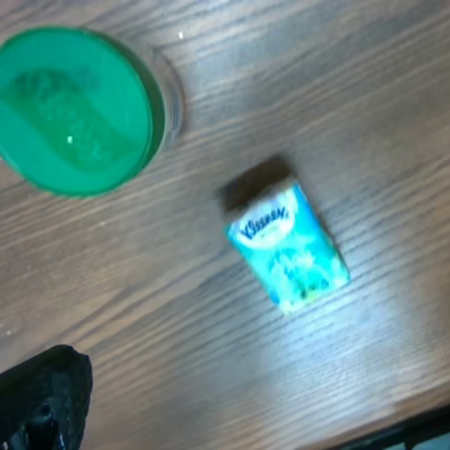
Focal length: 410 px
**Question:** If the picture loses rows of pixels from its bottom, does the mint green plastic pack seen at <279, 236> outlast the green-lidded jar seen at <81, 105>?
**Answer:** no

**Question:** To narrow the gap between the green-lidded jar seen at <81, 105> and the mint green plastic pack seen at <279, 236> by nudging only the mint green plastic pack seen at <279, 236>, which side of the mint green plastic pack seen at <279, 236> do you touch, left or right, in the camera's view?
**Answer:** right

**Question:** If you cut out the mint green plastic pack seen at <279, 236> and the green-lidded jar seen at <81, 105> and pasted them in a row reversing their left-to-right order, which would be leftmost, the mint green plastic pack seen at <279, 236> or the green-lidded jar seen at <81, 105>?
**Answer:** the mint green plastic pack

